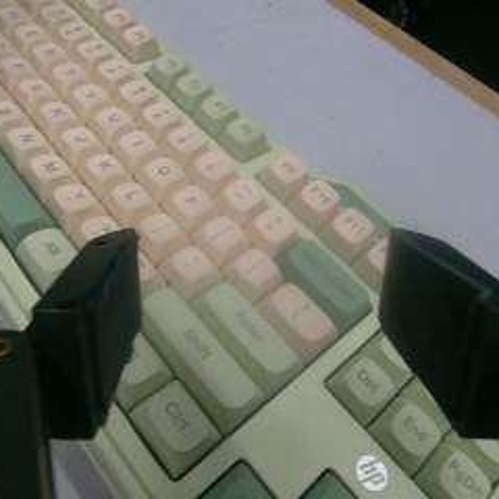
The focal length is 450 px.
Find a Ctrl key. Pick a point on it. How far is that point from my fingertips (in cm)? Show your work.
Where the fingertips would meet: at (261, 275), depth ~ 11.2 cm
Ctrl key: at (173, 425), depth ~ 12.7 cm
Forward = object depth - fingertip depth = 12.7 - 11.2 = 1.5 cm
Right of the fingertips ~ -2.4 cm
Down from the fingertips ~ 4.3 cm
Distance = sqrt(forward**2 + right**2 + down**2) = sqrt(1.5**2 + (-2.4)**2 + 4.3**2) = 5.1 cm
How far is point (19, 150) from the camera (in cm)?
17.8
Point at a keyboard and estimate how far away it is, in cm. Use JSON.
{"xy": [69, 138], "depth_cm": 18.8}
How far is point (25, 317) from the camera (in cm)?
14.4
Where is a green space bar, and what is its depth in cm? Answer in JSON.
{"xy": [17, 215], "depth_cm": 16.0}
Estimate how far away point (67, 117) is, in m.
0.195
